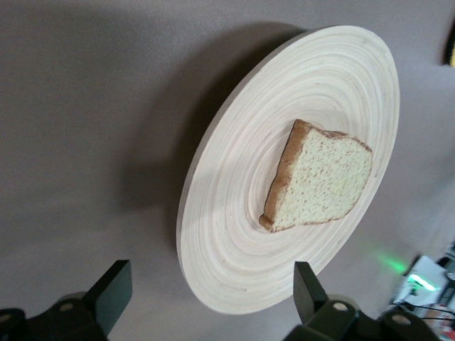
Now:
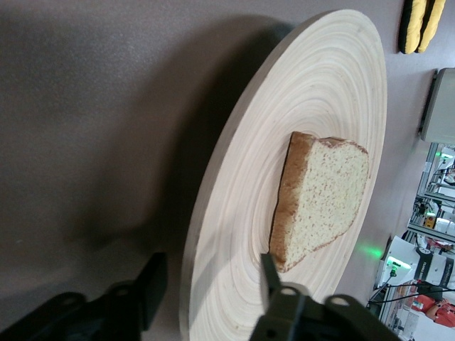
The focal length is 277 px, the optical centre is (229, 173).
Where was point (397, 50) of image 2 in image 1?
[443, 62]
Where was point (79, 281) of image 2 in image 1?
[119, 187]
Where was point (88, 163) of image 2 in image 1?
[137, 111]
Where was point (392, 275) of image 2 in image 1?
[411, 294]
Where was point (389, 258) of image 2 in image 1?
[412, 275]
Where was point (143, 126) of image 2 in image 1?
[175, 94]
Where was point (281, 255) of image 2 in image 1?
[271, 217]
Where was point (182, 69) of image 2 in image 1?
[209, 58]
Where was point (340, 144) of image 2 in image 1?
[341, 137]
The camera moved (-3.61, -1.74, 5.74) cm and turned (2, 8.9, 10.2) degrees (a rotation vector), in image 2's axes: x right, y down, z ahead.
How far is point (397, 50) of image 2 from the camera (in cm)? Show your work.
In image 1: (443, 62)
Lens distortion: small
With the camera's turn undone = (443, 62) rotated by (-2, -8.9, -10.2) degrees = (360, 54)
Shift in x = 360 - 397 = -37 px
Pixels from centre = 360 - 229 = 131 px
Depth = (focal length · move right - pixels from centre · move ahead) / shift = (277 · (-3.61) - 131 · 5.74) / (-37) = (-999.97 - 751.94) / (-37) = -1751.91 / (-37) = 47.3 cm
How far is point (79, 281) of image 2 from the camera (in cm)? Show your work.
In image 1: (119, 187)
Lens distortion: small
With the camera's turn undone = (119, 187) rotated by (-2, -8.9, -10.2) degrees = (71, 223)
Shift in y = 223 - 281 = -58 px
Pixels from centre = 223 - 173 = 50 px
Depth = (focal length · move down - pixels from centre · move ahead) / shift = (277 · (-1.74) - 50 · 5.74) / (-58) = (-481.98 - 287) / (-58) = -768.98 / (-58) = 13.3 cm
